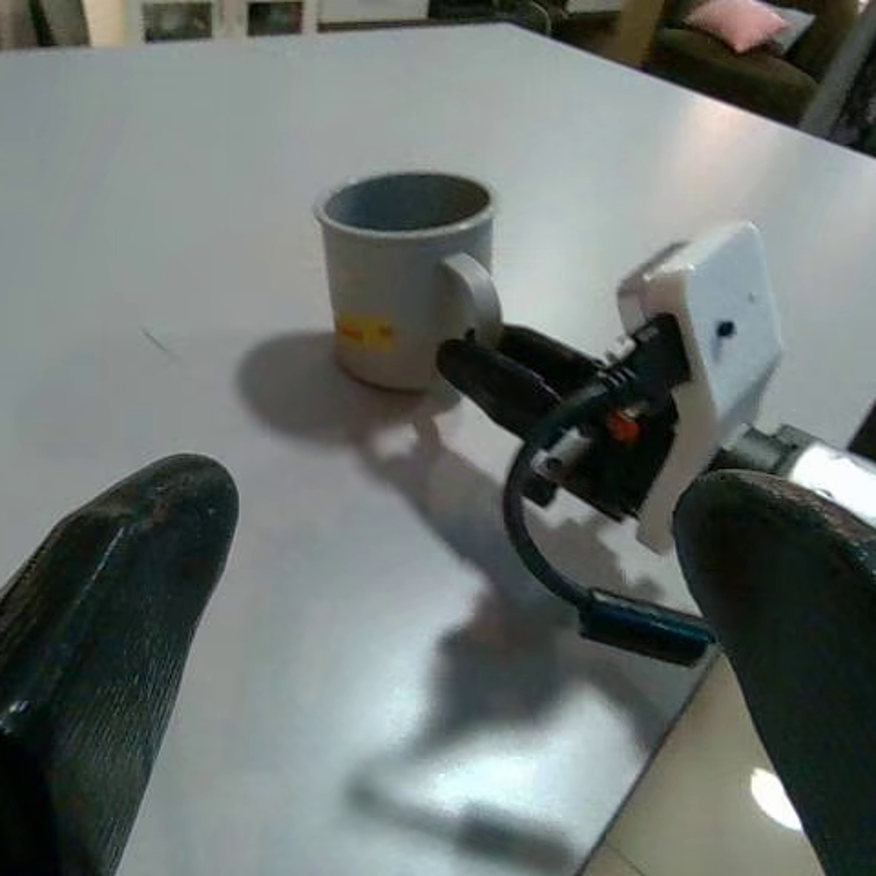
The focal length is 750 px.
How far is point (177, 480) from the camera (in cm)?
8.9
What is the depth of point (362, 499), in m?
0.30
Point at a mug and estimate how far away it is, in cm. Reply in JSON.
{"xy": [402, 276], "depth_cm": 30.9}
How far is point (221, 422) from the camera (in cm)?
31.9
